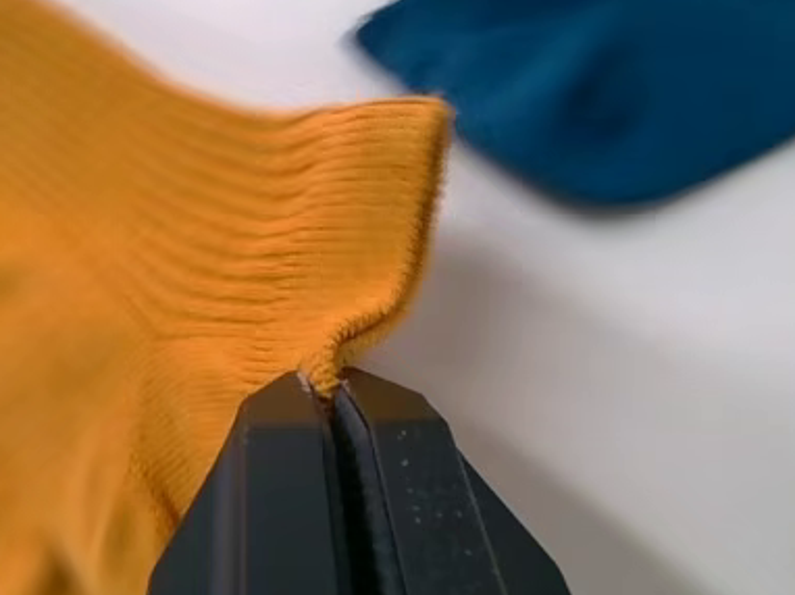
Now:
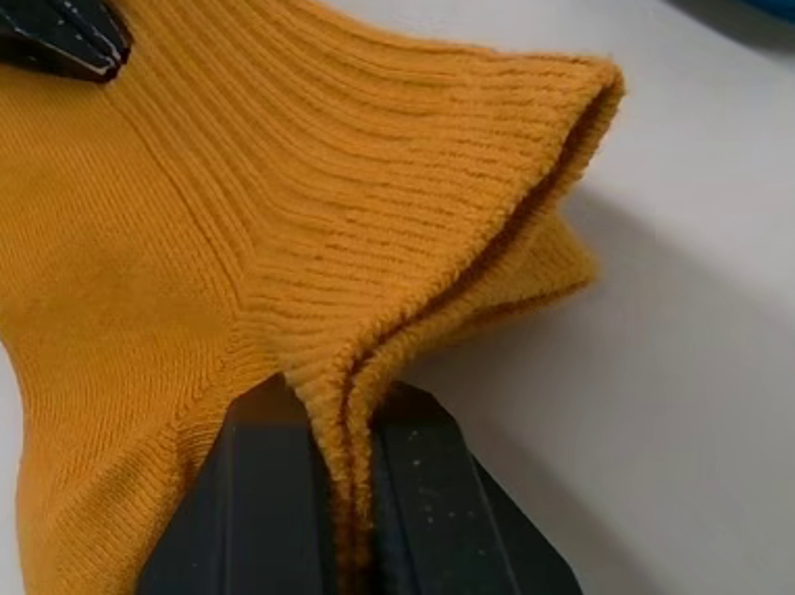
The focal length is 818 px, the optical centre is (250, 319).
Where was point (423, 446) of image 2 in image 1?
on the gripper
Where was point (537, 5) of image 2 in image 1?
hidden
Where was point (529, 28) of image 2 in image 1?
hidden
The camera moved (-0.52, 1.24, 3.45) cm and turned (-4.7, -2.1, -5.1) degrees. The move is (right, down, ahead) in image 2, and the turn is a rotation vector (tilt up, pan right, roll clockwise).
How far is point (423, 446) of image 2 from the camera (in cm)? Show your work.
In image 1: it moves with the camera, so can't triangulate
Depth by eye ≈ 7.2 cm
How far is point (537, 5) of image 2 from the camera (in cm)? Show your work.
In image 1: hidden, so can't triangulate
Depth by eye ≈ 12.7 cm
